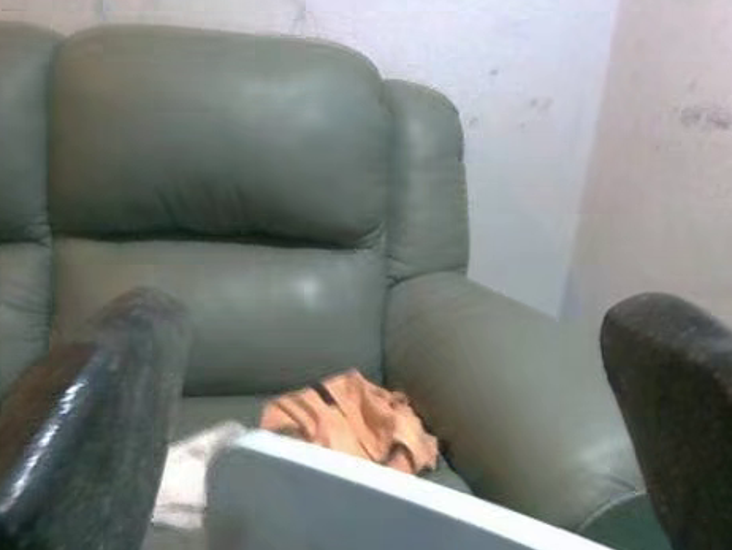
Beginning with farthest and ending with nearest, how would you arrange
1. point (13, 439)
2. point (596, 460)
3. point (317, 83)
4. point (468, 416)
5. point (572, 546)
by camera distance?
point (317, 83) → point (468, 416) → point (596, 460) → point (572, 546) → point (13, 439)

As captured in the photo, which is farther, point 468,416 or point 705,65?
point 705,65

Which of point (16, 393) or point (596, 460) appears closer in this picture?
point (16, 393)

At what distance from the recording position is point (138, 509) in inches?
3.06

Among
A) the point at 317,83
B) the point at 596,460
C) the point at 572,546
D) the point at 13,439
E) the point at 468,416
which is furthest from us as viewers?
the point at 317,83

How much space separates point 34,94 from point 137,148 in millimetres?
179

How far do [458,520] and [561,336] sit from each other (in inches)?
20.88

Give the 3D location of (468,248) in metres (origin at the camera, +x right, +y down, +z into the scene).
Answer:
(0.185, -0.049, 1.174)

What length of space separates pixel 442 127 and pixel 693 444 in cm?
114.6

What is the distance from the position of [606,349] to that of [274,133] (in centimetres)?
93.7

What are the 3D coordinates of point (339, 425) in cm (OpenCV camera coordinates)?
(-3.6, 20.2, 85.8)

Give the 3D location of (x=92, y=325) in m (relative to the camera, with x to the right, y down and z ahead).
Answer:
(-0.035, 0.006, 0.081)

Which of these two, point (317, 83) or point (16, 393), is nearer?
point (16, 393)

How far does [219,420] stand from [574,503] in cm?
48.9

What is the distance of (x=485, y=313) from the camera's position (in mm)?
947

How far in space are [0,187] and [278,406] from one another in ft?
1.705

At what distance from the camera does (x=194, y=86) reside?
97.4cm

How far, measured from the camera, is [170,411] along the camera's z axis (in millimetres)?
91

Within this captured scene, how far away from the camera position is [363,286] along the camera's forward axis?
105.6 centimetres

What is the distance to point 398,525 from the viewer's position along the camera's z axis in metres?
0.418

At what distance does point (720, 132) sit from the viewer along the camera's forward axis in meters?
1.072

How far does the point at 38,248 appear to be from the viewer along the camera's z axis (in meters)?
0.970

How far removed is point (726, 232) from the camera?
3.441ft
